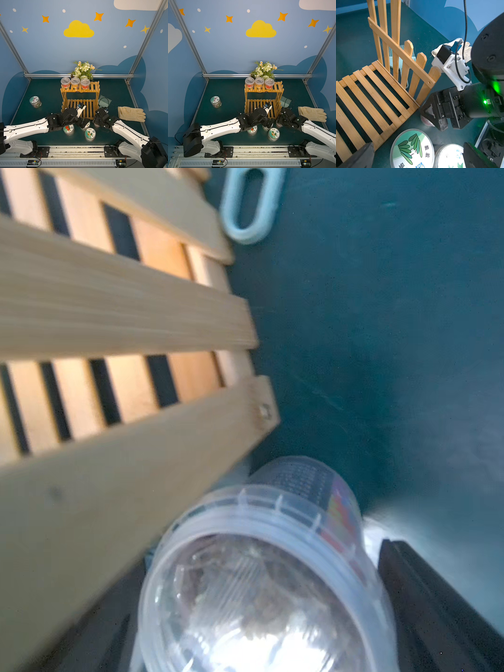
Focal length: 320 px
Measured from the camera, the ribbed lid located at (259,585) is 0.082 m away.
